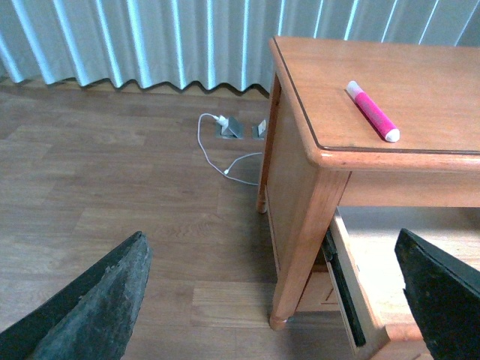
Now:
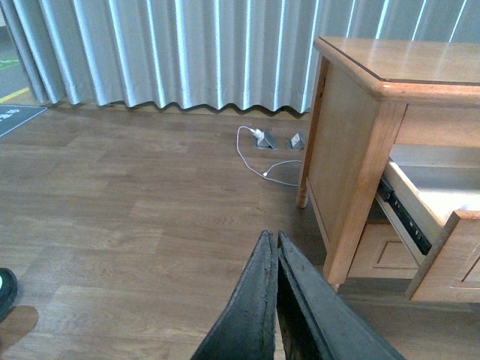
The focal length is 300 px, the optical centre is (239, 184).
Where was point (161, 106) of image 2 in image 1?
[118, 85]
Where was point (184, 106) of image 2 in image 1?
[144, 84]
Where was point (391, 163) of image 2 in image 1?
[336, 219]
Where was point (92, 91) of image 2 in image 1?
[37, 68]
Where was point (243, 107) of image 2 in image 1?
[208, 86]
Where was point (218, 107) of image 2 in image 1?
[181, 86]
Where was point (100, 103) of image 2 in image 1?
[48, 81]
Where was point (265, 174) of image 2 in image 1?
[226, 171]
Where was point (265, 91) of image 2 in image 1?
[232, 68]
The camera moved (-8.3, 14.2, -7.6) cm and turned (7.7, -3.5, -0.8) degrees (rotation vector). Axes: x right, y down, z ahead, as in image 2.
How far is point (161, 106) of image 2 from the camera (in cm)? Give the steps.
In image 1: (118, 85)
Lens distortion: small
Without the rotation = (118, 85) rotated by (-7.7, 3.5, 0.8) degrees = (144, 128)
Disparity in y = 128 − 106 = 22 px
Pixels from centre = 128 − 184 = -56 px
Depth = (focal length × move down − pixels from centre × move ahead) / disparity = (300 × 14.2 − (-56) × (-7.6)) / 22 = (4260 − 425.6) / 22 = 3834.4 / 22 = 174.3 cm
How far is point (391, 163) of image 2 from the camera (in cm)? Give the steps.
In image 1: (336, 219)
Lens distortion: small
Without the rotation = (336, 219) rotated by (-7.7, 3.5, 0.8) degrees = (359, 264)
Disparity in y = 264 − 163 = 101 px
Pixels from centre = 264 − 184 = 80 px
Depth = (focal length × move down − pixels from centre × move ahead) / disparity = (300 × 14.2 − 80 × (-7.6)) / 101 = (4260 − (-608)) / 101 = 4868 / 101 = 48.2 cm
